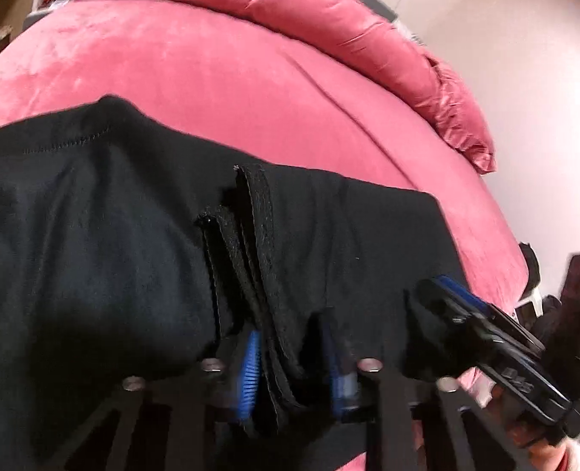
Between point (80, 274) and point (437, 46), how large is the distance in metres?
2.869

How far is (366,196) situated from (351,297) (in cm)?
8.2

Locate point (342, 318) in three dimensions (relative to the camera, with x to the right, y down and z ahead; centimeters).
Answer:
(2.7, 4.3, 13.0)

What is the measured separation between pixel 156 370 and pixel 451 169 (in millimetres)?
636

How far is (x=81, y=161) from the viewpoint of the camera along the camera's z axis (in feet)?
0.298

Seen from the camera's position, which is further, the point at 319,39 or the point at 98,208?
the point at 319,39

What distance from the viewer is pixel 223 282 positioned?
0.105 meters

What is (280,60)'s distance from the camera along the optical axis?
0.321m

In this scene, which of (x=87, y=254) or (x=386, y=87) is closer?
(x=87, y=254)

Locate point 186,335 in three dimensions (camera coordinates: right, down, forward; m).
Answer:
(-0.039, 0.037, 0.087)

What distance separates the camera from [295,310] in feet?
0.377

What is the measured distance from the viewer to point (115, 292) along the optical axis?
0.079 meters

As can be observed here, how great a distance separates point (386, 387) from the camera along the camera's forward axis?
2.44 inches

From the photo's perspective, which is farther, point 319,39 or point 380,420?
point 319,39

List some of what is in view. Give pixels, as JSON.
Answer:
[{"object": "pale wall", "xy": [551, 97]}]

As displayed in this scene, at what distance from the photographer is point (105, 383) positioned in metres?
0.065

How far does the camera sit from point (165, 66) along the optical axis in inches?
7.39

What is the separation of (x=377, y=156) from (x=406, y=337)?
212 mm
